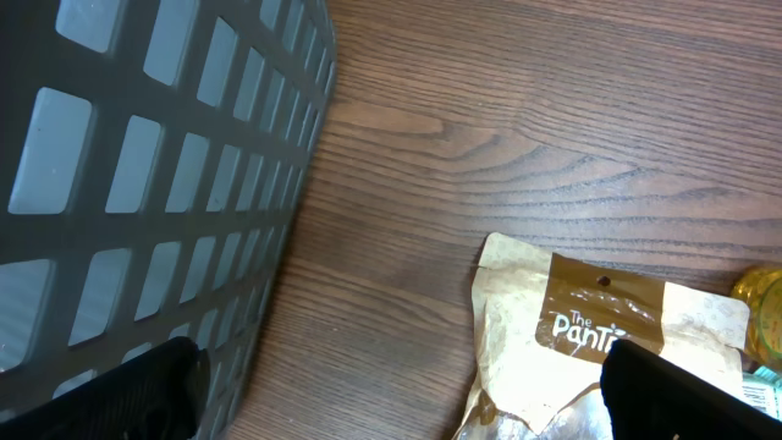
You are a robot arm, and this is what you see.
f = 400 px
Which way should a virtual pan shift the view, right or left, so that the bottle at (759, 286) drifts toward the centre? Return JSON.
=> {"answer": "right"}
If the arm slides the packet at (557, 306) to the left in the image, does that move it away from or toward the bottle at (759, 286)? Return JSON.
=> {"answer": "away from"}
